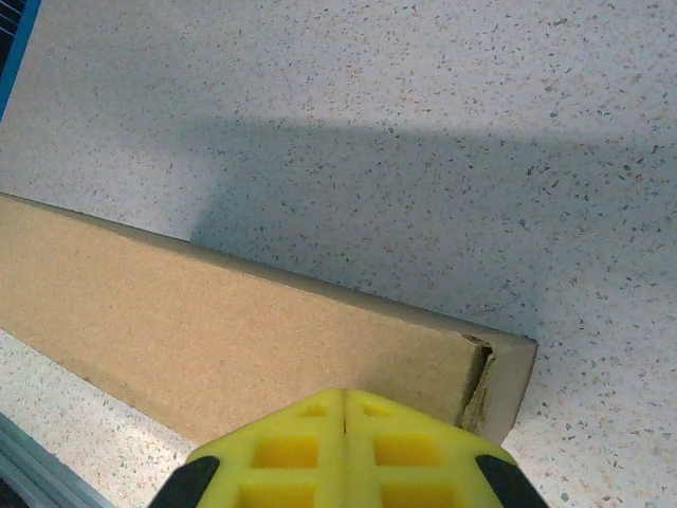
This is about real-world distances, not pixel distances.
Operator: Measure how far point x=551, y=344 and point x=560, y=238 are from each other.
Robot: About 2.3 in.
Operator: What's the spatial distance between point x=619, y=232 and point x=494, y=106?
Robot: About 4.2 in.
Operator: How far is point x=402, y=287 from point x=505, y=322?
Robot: About 2.6 in.
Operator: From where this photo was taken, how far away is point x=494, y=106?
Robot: About 10.3 in.
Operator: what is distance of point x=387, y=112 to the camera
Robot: About 11.7 in.
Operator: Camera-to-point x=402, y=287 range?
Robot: About 10.5 in.
